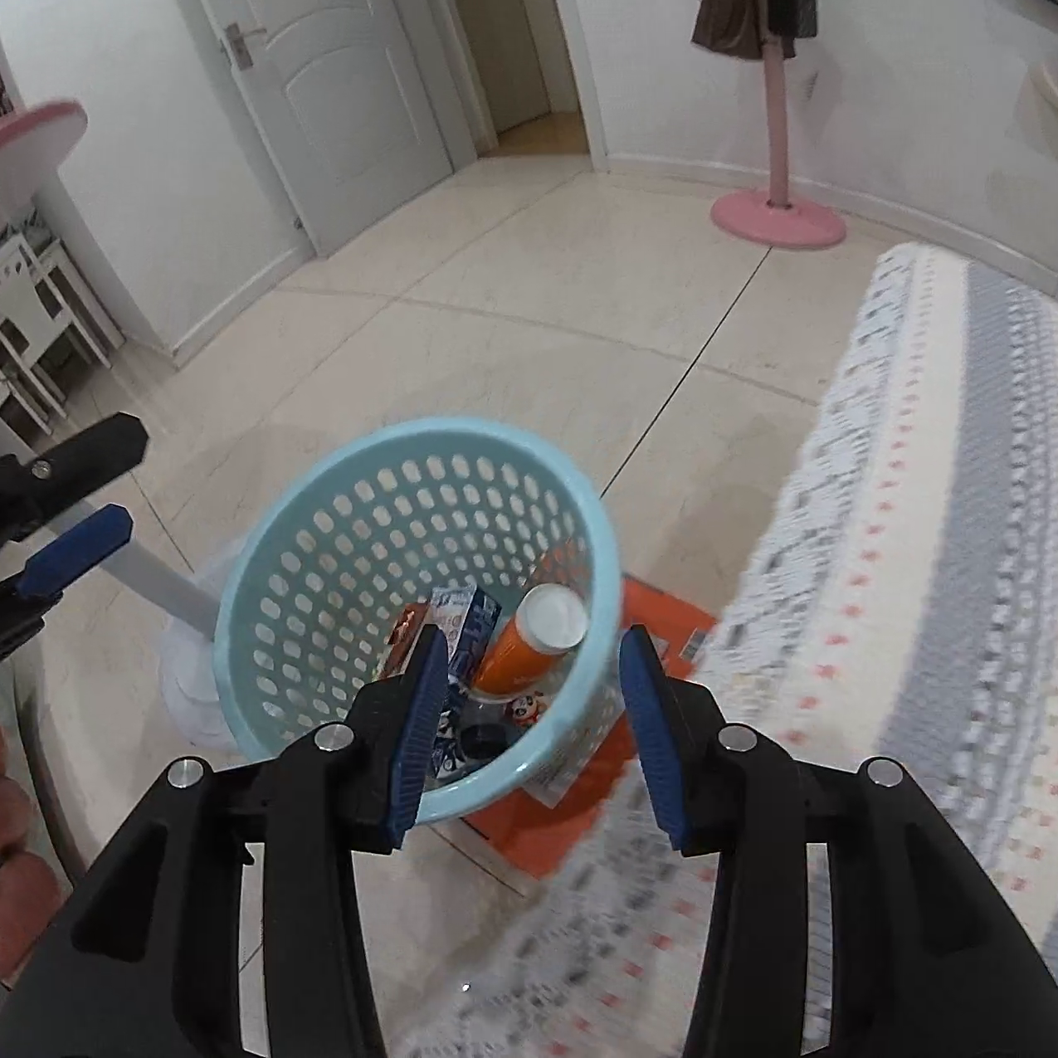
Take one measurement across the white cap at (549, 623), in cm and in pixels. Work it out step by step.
Real span ≈ 5.0 cm
Endpoints: (534, 649), (570, 590)
Span in pixels = √((570 - 534)² + (649 - 590)²) = 69 px
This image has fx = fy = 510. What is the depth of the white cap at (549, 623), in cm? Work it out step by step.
Depth = focal length · real span / span in pixels = 510 · 5.0 / 69 = 37.0 cm
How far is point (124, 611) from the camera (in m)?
0.800
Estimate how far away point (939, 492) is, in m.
0.172
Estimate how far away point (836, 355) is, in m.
0.762
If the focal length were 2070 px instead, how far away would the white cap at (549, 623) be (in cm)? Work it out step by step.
Depth = focal length · real span / span in pixels = 2070 · 5.0 / 69 = 150.0 cm
